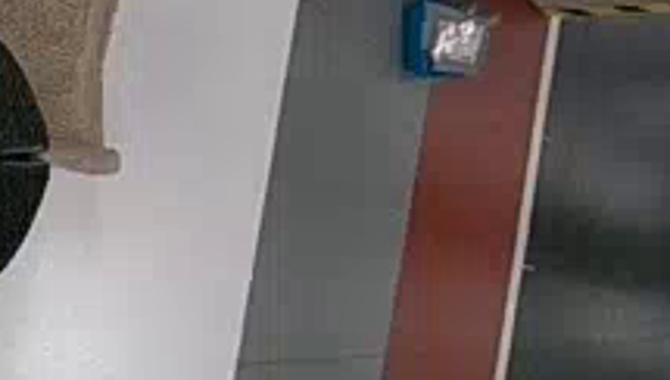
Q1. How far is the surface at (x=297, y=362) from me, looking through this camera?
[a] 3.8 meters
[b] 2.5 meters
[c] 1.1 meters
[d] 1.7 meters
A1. [d] 1.7 meters

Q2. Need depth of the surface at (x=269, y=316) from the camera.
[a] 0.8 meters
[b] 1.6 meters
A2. [b] 1.6 meters

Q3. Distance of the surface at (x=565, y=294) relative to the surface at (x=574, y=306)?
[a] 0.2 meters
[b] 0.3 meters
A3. [a] 0.2 meters

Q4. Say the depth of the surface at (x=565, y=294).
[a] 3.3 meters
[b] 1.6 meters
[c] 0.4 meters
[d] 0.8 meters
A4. [a] 3.3 meters

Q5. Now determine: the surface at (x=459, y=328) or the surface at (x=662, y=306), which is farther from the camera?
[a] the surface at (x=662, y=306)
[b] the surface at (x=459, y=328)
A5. [a] the surface at (x=662, y=306)

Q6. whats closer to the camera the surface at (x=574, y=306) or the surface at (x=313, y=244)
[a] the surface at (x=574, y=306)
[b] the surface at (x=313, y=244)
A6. [b] the surface at (x=313, y=244)

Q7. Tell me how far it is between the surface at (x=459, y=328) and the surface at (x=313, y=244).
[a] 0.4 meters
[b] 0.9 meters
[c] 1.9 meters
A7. [b] 0.9 meters

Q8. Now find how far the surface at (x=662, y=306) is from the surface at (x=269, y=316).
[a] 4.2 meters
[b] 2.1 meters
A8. [a] 4.2 meters

